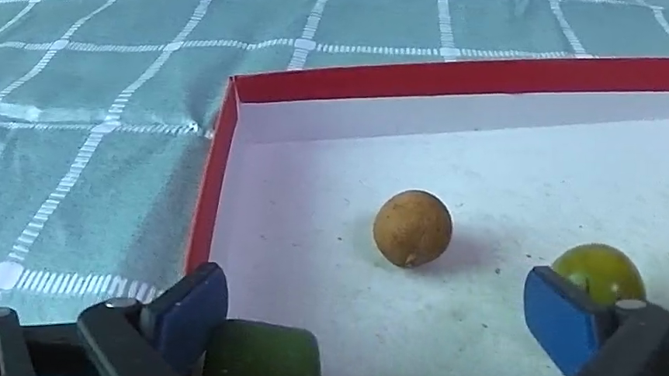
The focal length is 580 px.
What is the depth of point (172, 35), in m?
0.373
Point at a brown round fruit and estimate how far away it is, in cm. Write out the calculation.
Location: (413, 239)
Opposite edges: (374, 242), (449, 214)
Apparent size = √((449 - 374)² + (242 - 214)²) = 80 px
Physical size ≈ 2.7 cm
Depth = focal length · physical size / apparent size = 580 · 2.7 / 80 = 19.6 cm
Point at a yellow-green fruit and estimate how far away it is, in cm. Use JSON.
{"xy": [597, 276], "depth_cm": 15.0}
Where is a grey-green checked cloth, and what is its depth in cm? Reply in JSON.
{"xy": [5, 125], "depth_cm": 27.5}
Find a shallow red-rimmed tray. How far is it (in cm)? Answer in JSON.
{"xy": [549, 74], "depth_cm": 27.1}
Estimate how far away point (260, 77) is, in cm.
25.4
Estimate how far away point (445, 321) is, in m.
0.179
